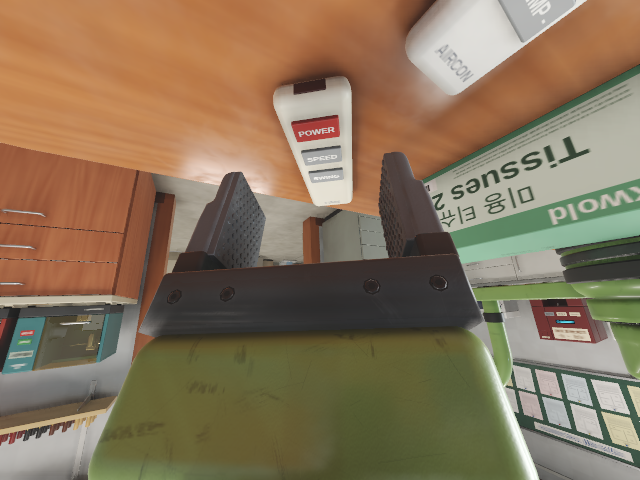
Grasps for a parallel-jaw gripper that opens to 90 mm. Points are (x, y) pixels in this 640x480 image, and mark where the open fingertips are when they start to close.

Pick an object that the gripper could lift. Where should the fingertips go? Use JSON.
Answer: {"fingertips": [[288, 162], [362, 153]]}

